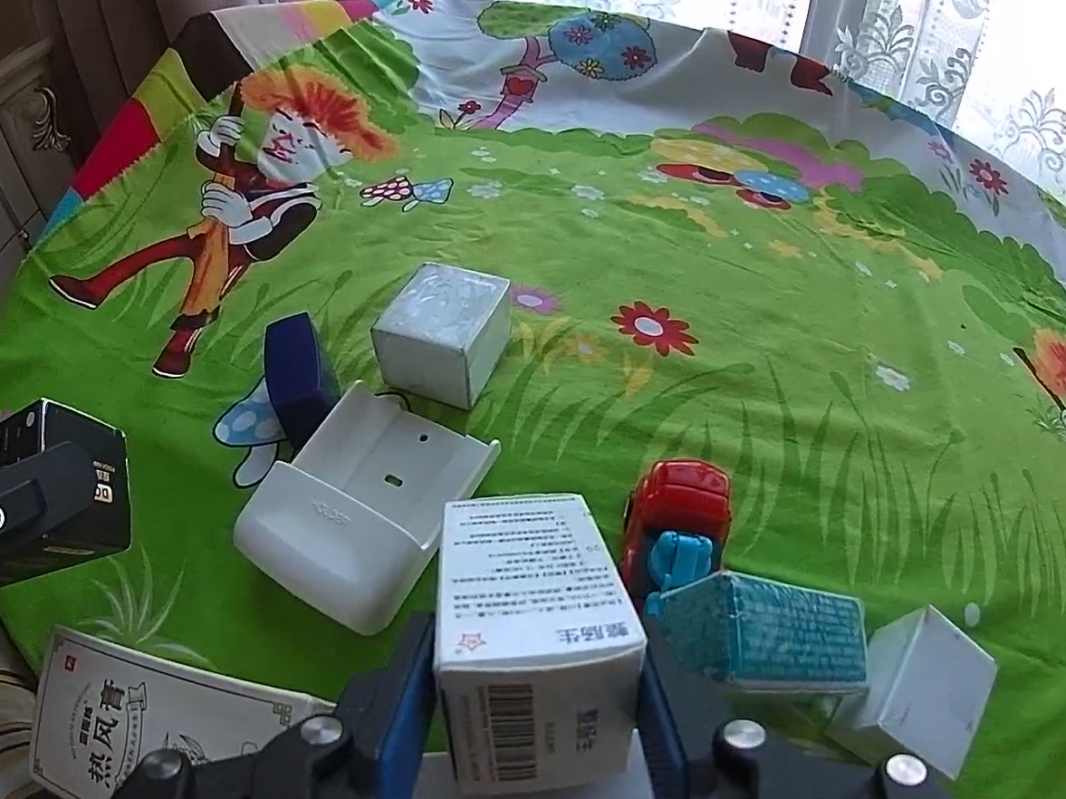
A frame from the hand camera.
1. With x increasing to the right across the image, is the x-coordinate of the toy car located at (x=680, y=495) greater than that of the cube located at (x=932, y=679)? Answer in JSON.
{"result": "no"}
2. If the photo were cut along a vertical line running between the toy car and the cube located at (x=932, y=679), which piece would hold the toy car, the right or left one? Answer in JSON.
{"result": "left"}
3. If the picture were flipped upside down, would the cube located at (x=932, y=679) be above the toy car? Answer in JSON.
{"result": "yes"}
